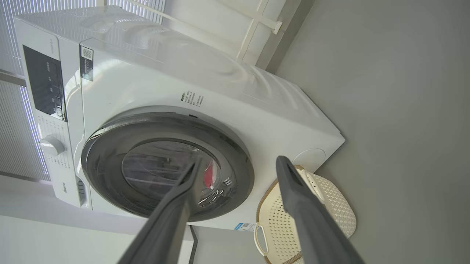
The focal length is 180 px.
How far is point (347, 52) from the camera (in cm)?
65.4
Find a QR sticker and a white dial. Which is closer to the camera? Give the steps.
QR sticker: pixel (87, 62), depth ≈ 34.6 cm
White dial: pixel (53, 145), depth ≈ 45.3 cm
Comparison: 34.6 < 45.3
Closer: QR sticker
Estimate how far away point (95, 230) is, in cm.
164.1
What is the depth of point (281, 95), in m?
0.611
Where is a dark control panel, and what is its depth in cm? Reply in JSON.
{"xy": [46, 84], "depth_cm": 37.0}
